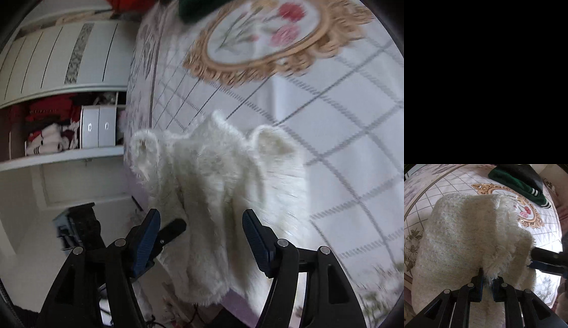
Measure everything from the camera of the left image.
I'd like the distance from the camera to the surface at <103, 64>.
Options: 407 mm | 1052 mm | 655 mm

1052 mm

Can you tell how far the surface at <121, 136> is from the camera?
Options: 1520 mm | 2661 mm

1520 mm

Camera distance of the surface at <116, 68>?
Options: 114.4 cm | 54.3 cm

114.4 cm

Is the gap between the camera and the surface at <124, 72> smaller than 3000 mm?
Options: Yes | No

Yes

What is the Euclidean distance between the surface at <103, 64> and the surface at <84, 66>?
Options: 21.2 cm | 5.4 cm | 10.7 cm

21.2 cm

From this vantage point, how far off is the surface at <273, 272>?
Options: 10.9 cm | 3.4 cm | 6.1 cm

6.1 cm

